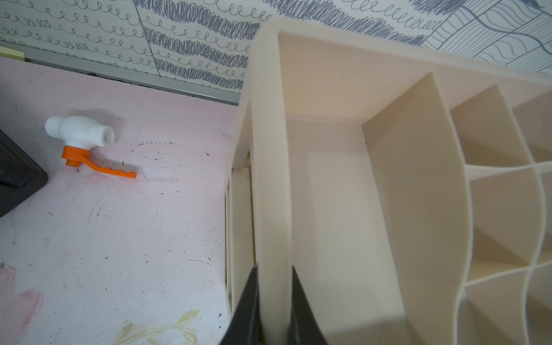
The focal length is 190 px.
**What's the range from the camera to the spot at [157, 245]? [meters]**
0.285 meters

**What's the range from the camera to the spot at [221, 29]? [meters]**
0.288 meters

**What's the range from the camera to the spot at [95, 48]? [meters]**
0.329 meters

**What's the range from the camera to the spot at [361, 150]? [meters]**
0.174 meters

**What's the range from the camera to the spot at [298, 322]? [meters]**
0.063 meters

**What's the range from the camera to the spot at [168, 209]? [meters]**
0.302 meters

